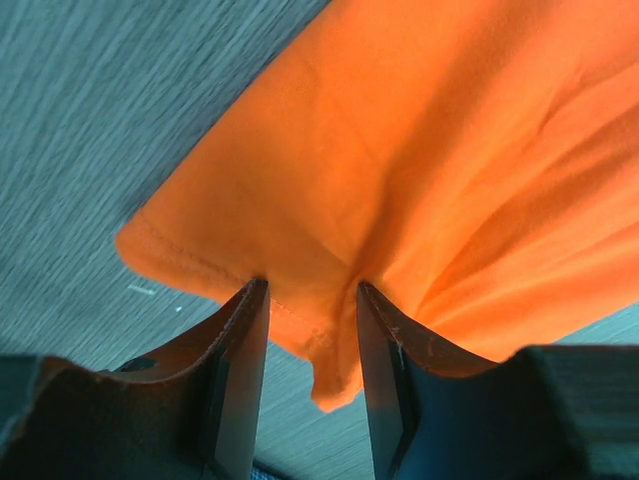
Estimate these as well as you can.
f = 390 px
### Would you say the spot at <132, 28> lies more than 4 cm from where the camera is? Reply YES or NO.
YES

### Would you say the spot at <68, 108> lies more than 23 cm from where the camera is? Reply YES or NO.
NO

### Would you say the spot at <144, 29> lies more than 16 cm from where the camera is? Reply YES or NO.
NO

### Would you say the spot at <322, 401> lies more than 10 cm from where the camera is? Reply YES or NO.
YES

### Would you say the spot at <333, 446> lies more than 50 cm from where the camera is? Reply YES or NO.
NO

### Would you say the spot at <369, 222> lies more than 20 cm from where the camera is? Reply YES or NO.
NO

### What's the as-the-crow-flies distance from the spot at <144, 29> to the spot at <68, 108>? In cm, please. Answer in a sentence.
It comes to 3.6 cm.

